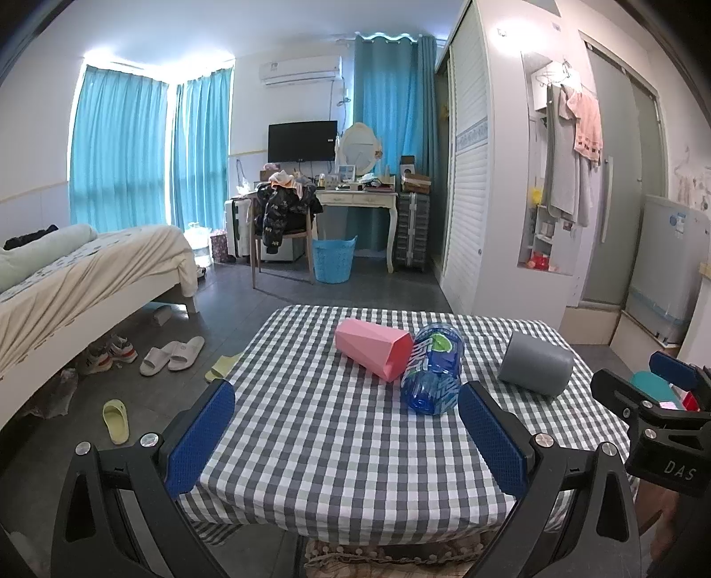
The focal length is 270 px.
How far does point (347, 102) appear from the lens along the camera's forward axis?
221.2 centimetres

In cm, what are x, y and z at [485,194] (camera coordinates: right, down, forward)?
(66.6, -51.9, 110.6)

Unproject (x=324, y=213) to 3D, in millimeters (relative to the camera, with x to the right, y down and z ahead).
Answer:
(-209, -909, 2631)

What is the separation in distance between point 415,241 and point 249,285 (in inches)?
56.29

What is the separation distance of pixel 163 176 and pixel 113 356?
2.740 m

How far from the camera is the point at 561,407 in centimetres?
26.6

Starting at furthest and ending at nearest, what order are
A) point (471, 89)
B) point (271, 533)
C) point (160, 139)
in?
point (160, 139)
point (471, 89)
point (271, 533)

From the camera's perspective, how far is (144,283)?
1122 mm

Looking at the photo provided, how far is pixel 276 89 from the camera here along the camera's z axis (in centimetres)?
221.8

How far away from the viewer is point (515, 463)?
59mm

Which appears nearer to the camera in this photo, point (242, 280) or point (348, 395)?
point (348, 395)

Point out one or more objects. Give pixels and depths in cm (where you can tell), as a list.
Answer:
- blue clear cup (433, 369)
- grey-checked tablecloth (337, 444): 24.9 cm
- pink faceted cup (371, 348): 33.6 cm
- grey cup (536, 363): 28.2 cm
- bed (66, 284)
- wardrobe (467, 177): 141.5 cm

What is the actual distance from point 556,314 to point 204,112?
159.49 inches

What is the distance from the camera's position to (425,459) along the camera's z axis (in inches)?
9.01

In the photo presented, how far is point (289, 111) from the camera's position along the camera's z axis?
231.1cm

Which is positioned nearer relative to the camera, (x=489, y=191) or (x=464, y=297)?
(x=489, y=191)

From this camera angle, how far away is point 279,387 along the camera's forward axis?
1.060 feet

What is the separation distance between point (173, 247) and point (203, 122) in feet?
8.026
